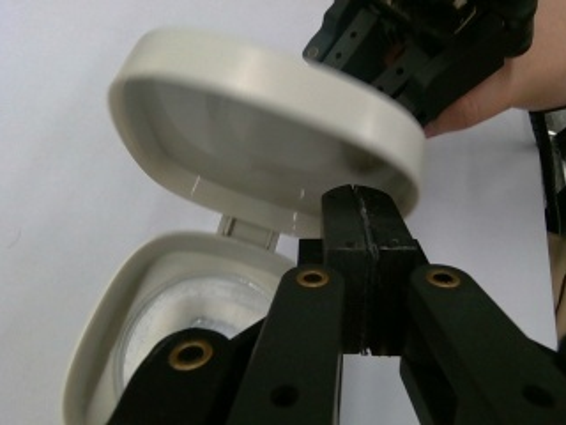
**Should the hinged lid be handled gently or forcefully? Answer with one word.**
Gently

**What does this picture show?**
A black robot gripper is next to the raised lid of an off-white, rounded container on a white surface, with another black device and part of a person's hand behind it.

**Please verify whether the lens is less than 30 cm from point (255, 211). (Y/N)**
Y.

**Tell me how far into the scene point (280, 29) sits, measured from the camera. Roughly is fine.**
Roughly 33 cm.

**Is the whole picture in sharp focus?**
No, it's somewhat blurry

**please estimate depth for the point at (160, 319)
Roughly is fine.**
Roughly 14 cm.

